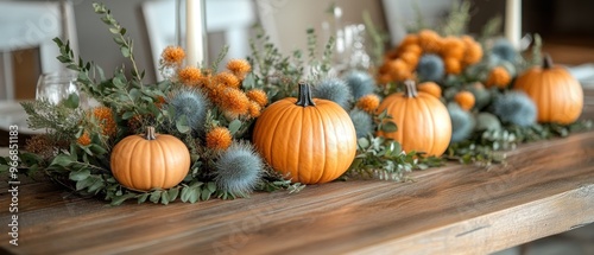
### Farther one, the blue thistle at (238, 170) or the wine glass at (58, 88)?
wine glass

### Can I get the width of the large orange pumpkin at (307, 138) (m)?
0.16

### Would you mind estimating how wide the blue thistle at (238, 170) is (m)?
0.08

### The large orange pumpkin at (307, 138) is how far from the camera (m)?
2.04

